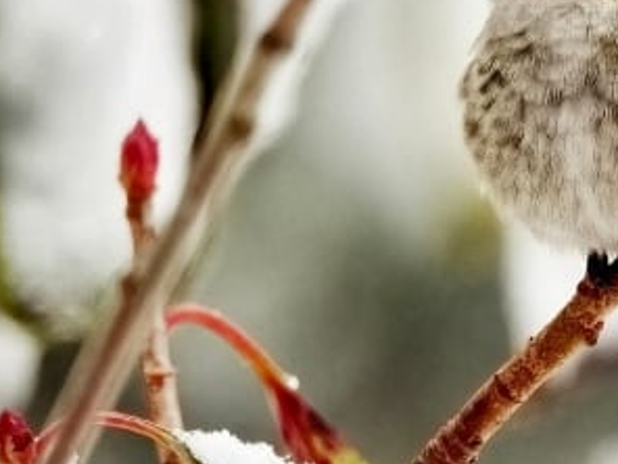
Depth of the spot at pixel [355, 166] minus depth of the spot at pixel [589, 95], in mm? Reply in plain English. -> Around 131 millimetres, I think.
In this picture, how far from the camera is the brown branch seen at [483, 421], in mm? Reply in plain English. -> The brown branch seen at [483, 421] sits about 309 millimetres away.
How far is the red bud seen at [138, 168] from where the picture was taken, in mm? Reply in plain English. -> 323 millimetres, roughly.
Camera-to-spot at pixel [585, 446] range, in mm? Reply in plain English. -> Close to 493 millimetres.
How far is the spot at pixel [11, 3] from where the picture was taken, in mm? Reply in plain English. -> Estimated at 443 millimetres.
